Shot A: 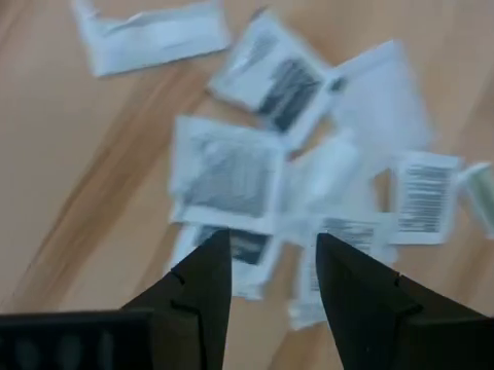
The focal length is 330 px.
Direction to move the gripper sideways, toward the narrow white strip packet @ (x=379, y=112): right.
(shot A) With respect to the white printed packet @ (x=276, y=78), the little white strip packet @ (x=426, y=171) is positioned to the right in the frame.
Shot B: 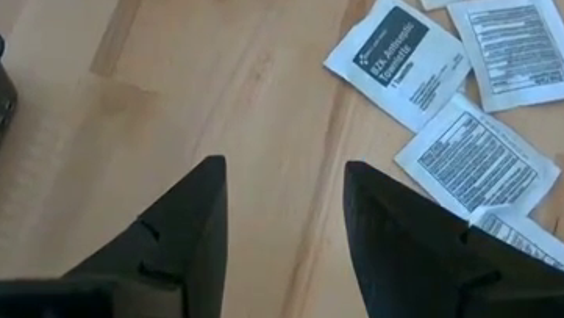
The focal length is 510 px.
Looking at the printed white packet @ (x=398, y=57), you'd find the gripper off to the left in this shot.
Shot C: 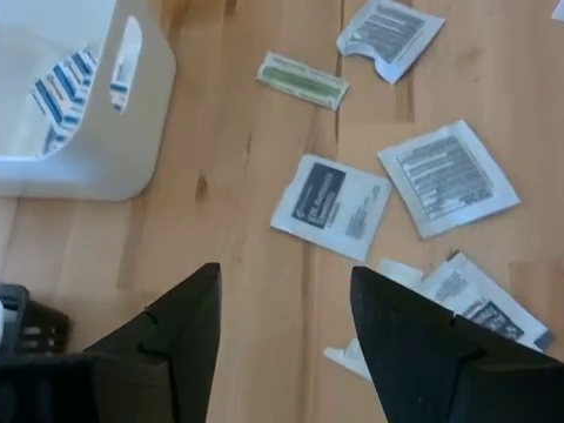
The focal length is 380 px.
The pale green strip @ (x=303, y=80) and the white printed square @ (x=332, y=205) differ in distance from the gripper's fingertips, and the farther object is the pale green strip.
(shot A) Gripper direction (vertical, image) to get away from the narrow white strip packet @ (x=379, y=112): down.
